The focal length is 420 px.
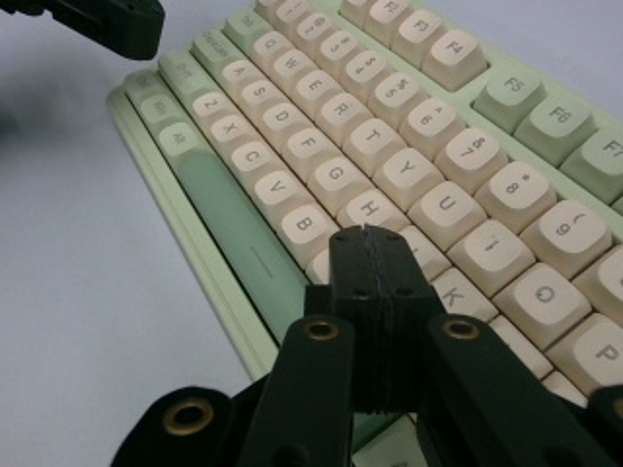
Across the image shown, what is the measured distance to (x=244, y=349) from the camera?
12.9 cm

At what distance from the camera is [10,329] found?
0.175 m

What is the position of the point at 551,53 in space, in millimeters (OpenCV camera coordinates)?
(114, -86, 196)

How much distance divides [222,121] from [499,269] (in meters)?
0.117

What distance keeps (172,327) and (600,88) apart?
0.205 metres

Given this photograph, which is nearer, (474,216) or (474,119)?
(474,216)

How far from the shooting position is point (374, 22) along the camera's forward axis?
6.97 inches

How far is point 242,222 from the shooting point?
14.4 centimetres

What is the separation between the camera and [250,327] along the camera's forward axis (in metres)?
0.130

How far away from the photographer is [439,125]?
141 millimetres

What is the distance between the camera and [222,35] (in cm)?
20.3

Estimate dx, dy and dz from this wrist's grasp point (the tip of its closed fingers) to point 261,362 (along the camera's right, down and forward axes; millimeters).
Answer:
(-27, 30, 7)

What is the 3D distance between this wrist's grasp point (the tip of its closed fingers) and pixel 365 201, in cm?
3.0

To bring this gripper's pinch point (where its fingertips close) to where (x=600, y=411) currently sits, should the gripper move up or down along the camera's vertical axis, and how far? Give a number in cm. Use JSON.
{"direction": "down", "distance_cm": 1.6}

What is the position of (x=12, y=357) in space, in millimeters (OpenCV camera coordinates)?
(-116, 48, 168)

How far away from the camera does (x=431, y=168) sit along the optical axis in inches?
5.35

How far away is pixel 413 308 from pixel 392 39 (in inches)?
5.40

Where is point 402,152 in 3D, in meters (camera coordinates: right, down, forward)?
(0.031, -0.027, 0.142)

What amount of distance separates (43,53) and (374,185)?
26.6 centimetres

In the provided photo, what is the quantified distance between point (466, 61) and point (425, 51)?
1.8 centimetres

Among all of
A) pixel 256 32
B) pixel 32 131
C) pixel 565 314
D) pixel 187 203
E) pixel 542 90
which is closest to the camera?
pixel 565 314

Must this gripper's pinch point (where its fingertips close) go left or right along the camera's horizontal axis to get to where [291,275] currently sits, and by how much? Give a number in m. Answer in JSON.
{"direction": "left", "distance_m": 0.019}

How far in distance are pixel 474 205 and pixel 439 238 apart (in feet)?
0.047

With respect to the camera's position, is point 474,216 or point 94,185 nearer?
point 474,216

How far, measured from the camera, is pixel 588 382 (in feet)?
0.323

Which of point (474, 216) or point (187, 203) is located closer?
point (474, 216)

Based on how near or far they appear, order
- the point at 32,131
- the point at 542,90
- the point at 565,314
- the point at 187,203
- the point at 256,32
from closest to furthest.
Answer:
the point at 565,314
the point at 542,90
the point at 187,203
the point at 256,32
the point at 32,131
